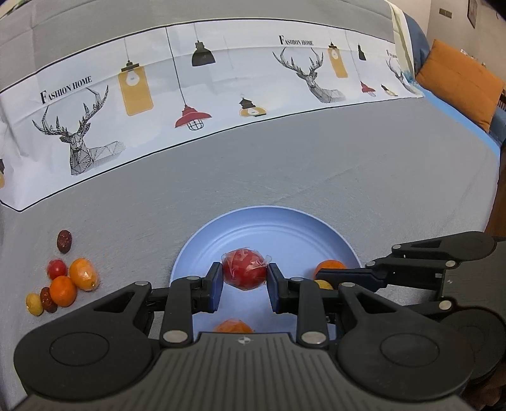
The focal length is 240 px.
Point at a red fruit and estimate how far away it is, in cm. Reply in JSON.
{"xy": [245, 268], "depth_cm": 14.5}
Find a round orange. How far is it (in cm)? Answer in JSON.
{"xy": [62, 289], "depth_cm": 19.8}
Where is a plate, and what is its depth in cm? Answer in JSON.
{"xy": [297, 240], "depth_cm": 27.7}
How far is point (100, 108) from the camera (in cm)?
39.9
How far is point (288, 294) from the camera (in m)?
0.102
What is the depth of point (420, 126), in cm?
54.9
